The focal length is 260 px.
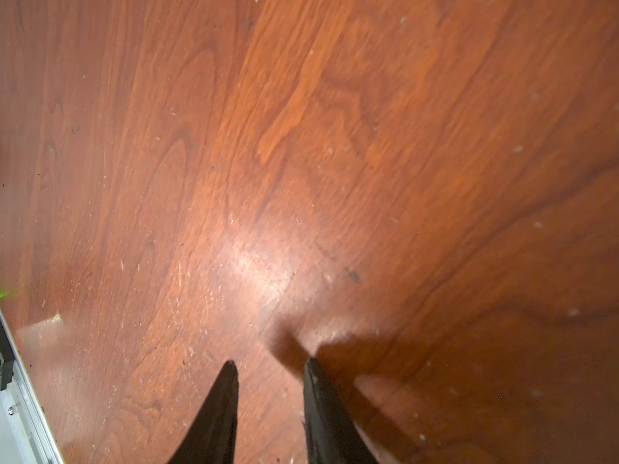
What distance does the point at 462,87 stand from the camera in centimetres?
7.1

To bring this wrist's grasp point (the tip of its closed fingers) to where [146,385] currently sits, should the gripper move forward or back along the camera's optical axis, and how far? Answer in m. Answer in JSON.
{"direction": "forward", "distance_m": 0.057}

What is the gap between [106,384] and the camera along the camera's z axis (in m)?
0.176

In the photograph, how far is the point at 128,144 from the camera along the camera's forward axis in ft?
0.434

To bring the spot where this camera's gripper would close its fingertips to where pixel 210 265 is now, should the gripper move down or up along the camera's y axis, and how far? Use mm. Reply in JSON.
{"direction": "up", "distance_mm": 34}

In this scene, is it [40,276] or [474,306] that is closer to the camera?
[474,306]

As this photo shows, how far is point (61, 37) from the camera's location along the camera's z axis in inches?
5.95

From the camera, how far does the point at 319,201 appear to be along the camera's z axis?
0.090 metres

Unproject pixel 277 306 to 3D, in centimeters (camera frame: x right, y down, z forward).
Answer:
(-1.3, 2.7, 10.2)

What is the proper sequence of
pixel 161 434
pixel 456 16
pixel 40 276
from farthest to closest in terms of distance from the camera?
pixel 40 276 > pixel 161 434 > pixel 456 16

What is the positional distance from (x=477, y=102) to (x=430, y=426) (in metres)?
0.084

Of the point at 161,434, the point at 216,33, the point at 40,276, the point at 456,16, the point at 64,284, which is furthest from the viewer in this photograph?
the point at 40,276

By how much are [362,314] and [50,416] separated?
366mm

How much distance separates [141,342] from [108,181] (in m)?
0.096

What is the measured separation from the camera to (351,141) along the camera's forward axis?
3.28 inches

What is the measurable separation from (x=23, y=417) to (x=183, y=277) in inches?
15.17

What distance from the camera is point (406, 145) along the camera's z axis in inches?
3.06

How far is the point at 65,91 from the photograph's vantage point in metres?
0.156

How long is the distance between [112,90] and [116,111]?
1.2 centimetres

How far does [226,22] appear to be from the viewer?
0.097m

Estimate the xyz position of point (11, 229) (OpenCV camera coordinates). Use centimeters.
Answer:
(-32.5, -0.2, 23.8)

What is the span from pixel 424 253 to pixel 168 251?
11.5cm

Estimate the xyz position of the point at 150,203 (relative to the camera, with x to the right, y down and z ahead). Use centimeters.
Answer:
(-8.6, -1.4, 13.0)

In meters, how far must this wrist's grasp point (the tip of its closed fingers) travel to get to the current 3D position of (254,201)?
0.060

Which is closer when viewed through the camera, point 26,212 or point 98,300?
point 98,300

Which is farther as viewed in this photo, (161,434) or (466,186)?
(161,434)

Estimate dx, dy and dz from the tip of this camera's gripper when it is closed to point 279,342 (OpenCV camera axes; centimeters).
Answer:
(0.3, -0.8, 0.9)
